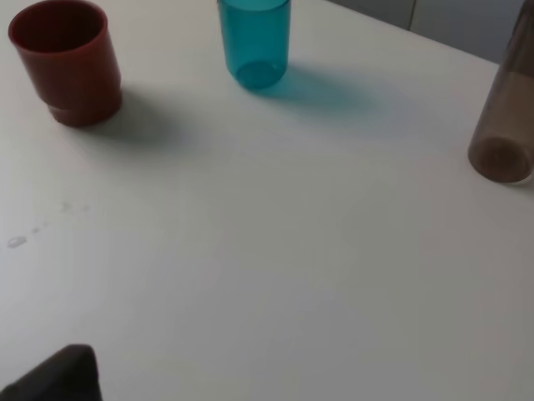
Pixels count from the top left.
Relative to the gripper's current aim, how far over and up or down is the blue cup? Left by 3.2 cm and up by 2.4 cm.
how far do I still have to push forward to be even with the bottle 33.2 cm.
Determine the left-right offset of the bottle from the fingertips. Right by 17.6 cm.
